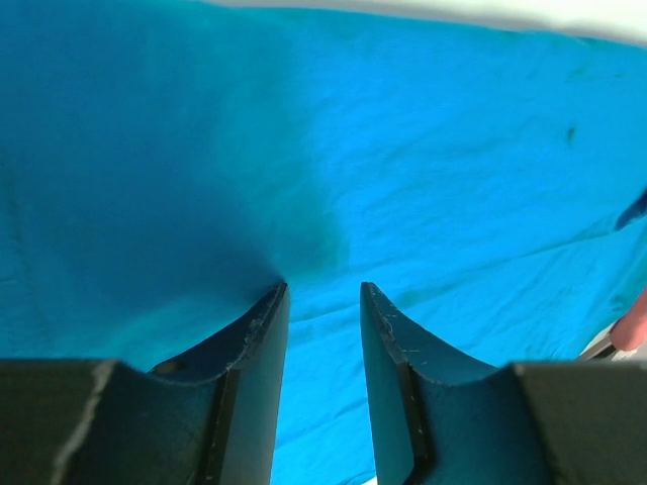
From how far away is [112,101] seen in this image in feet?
0.28

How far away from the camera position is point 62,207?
0.09 meters

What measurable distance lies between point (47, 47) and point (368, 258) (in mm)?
123

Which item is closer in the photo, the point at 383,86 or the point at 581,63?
the point at 383,86

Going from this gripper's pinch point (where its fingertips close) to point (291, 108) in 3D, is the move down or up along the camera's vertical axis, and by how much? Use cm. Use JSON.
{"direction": "up", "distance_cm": 5.4}

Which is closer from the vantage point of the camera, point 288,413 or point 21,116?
point 21,116

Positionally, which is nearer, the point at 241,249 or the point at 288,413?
the point at 241,249

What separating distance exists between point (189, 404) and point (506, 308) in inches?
11.08

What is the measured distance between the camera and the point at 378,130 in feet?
0.42

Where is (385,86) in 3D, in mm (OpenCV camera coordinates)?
(18, -47, 118)

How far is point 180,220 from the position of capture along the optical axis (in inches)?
4.26

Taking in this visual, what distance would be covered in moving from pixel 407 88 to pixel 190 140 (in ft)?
0.23

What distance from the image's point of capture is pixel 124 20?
77mm

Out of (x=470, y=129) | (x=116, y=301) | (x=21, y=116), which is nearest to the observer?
(x=21, y=116)

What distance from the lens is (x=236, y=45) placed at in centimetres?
9.0

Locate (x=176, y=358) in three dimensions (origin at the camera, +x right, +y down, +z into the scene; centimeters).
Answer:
(-3.0, 2.4, 8.0)

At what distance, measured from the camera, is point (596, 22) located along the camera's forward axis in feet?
0.54

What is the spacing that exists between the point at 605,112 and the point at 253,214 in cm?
19.1

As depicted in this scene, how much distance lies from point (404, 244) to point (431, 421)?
121 mm

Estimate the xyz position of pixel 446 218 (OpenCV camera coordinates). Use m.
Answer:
(0.055, -0.011, 0.179)

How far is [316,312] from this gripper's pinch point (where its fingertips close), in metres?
0.02

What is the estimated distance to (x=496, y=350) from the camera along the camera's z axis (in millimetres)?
326

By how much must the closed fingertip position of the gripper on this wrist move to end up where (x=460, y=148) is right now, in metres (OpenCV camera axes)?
(0.055, -0.055, 0.006)

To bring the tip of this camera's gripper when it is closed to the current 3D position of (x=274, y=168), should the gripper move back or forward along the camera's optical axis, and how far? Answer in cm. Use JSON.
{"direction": "back", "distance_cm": 3.4}

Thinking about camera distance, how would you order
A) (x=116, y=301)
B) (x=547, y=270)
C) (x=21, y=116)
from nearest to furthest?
(x=21, y=116)
(x=116, y=301)
(x=547, y=270)

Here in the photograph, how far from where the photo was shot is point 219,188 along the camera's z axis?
109 mm
